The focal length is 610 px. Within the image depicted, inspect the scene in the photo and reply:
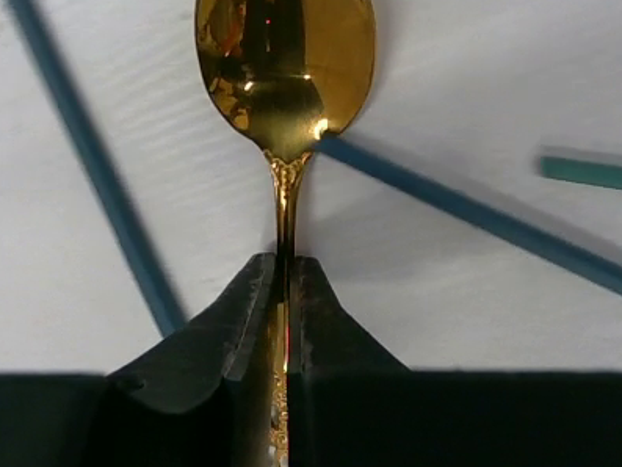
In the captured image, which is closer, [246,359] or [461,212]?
[246,359]

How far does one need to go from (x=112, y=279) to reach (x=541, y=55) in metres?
0.11

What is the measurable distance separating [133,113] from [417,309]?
0.263ft

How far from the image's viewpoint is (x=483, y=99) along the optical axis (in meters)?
0.12

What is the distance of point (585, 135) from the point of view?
122 millimetres

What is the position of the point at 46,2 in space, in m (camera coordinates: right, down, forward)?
(-0.055, -0.048, 0.124)

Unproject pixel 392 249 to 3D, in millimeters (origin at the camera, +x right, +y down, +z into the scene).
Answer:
(19, 4, 142)

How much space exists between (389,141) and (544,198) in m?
0.04

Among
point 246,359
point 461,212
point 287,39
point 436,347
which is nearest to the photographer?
point 246,359

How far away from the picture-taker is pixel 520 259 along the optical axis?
0.14 m

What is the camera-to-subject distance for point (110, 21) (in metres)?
0.12

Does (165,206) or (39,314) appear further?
(39,314)

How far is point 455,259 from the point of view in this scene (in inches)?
5.55

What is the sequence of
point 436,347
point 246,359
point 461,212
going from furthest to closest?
point 436,347, point 461,212, point 246,359

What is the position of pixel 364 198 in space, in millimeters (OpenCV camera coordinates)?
(12, -8, 136)

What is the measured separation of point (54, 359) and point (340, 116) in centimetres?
11.2

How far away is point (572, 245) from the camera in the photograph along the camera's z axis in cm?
13.5

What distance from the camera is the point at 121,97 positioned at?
132 millimetres

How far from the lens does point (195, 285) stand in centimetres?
15.5

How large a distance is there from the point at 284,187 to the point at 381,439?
0.335 feet

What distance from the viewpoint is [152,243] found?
150 millimetres

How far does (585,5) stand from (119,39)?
0.302 ft

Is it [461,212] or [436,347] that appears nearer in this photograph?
[461,212]
